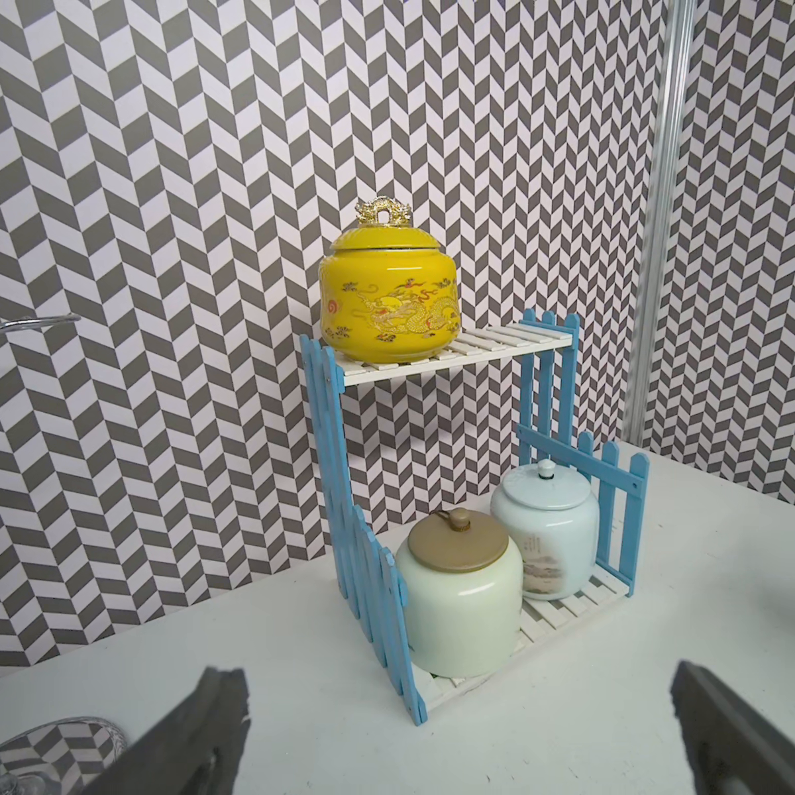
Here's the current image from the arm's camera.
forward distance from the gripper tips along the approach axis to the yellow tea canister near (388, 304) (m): 0.314
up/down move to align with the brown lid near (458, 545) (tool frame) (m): down by 0.196
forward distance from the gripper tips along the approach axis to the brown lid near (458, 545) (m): 0.266
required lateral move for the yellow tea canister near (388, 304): left
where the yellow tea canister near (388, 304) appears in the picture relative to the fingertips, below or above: above
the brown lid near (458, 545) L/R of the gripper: right
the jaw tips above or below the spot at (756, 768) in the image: above
